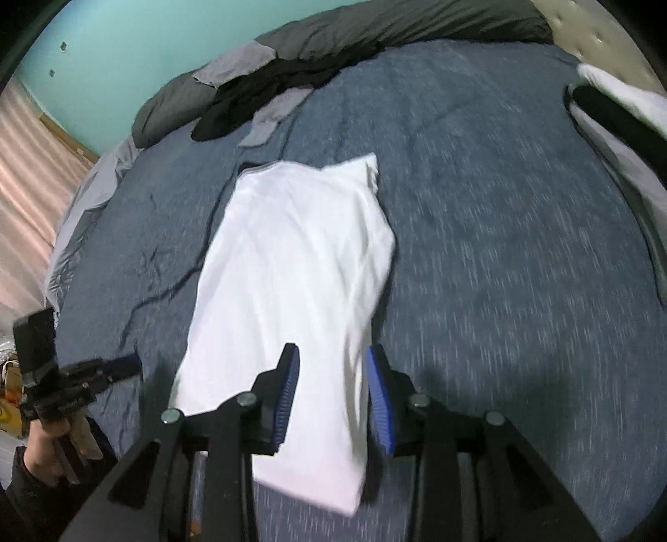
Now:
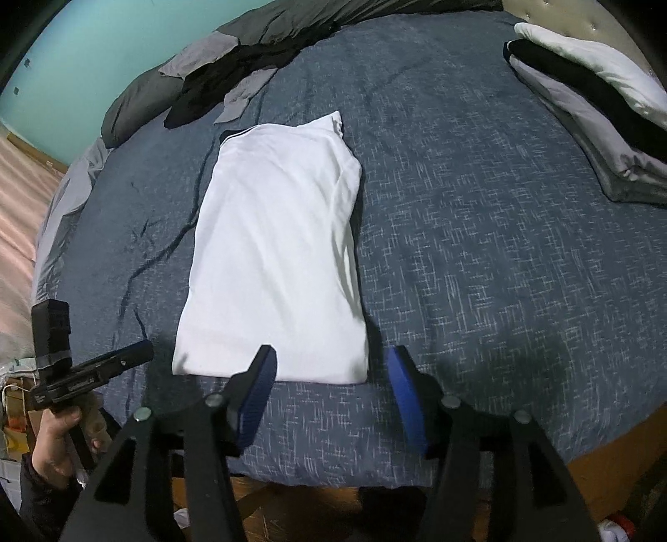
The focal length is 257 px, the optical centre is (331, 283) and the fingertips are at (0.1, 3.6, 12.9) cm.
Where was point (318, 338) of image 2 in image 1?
[311, 462]
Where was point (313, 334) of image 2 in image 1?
[307, 456]
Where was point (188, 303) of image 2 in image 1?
[185, 361]
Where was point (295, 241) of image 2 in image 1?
[302, 334]
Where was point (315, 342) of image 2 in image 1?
[308, 464]
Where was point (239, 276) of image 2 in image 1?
[236, 356]
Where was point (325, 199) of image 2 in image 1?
[345, 282]
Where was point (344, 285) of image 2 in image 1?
[349, 410]
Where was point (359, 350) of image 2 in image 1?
[353, 486]
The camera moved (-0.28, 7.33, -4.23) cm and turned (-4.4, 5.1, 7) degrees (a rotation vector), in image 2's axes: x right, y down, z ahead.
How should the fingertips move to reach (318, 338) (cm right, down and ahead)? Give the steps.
Match in image 1: (311, 462)
Lens distortion: too large to triangulate
Depth ≈ 20.7 cm
Right of the camera = (x - centre x) × depth / focal length = (318 - 331) × 20.7 / 257 = -1.0 cm
Down from the camera = (y - centre y) × depth / focal length = (338 - 283) × 20.7 / 257 = 4.4 cm
Offset = (right, down, depth) - fingertips = (-1.0, 4.4, 20.7) - (0.1, 3.6, 12.9) = (-1.1, 0.8, 7.8) cm
Would closing now pinch that exact spot? no
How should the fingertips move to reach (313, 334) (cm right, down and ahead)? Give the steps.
Match in image 1: (307, 456)
Lens distortion: too large to triangulate
Depth ≈ 21.0 cm
Right of the camera = (x - centre x) × depth / focal length = (313 - 331) × 21.0 / 257 = -1.5 cm
Down from the camera = (y - centre y) × depth / focal length = (334 - 283) × 21.0 / 257 = 4.2 cm
Offset = (right, down, depth) - fingertips = (-1.5, 4.2, 21.0) - (0.1, 3.6, 12.9) = (-1.6, 0.6, 8.1) cm
Would closing now pinch that exact spot? no
